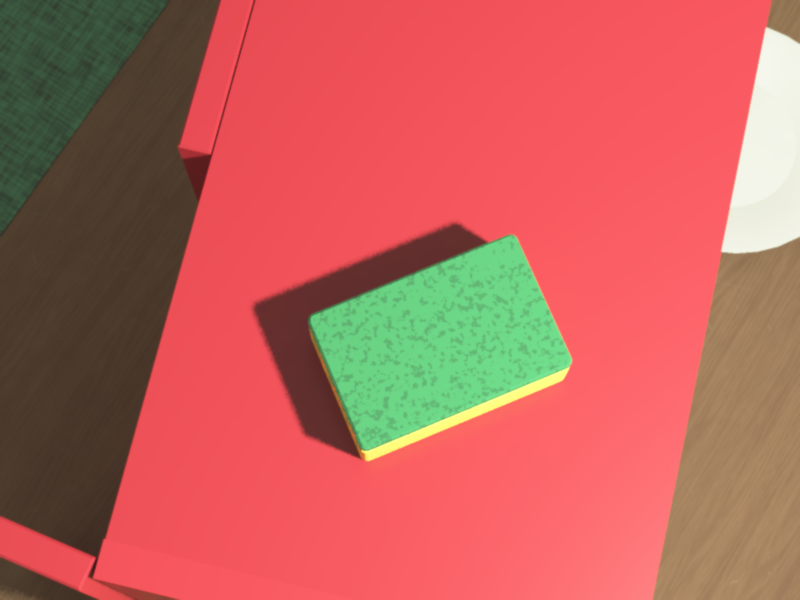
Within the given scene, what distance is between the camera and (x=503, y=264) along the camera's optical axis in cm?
65.3

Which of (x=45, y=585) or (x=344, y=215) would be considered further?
(x=45, y=585)

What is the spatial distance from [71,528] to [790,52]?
0.685 m

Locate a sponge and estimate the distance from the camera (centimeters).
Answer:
(439, 346), 64.5 centimeters

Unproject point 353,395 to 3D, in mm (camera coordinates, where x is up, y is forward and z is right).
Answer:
(-36, 641, -18)

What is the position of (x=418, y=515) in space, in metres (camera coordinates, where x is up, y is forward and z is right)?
(-0.084, 0.660, 0.007)

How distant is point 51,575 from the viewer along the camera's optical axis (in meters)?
0.654

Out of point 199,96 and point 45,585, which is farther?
point 45,585

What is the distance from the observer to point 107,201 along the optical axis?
4.454ft

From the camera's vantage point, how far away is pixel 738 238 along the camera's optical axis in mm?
1338

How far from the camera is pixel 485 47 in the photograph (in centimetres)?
70.7

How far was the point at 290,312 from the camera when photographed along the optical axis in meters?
0.680

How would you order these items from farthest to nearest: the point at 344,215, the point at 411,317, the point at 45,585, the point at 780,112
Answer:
1. the point at 780,112
2. the point at 45,585
3. the point at 344,215
4. the point at 411,317

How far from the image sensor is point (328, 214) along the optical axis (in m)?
0.689

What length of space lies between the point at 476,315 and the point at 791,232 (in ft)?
2.444

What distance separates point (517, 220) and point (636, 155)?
0.057 meters

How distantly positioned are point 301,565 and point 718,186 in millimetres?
228

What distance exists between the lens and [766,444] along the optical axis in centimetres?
131.4
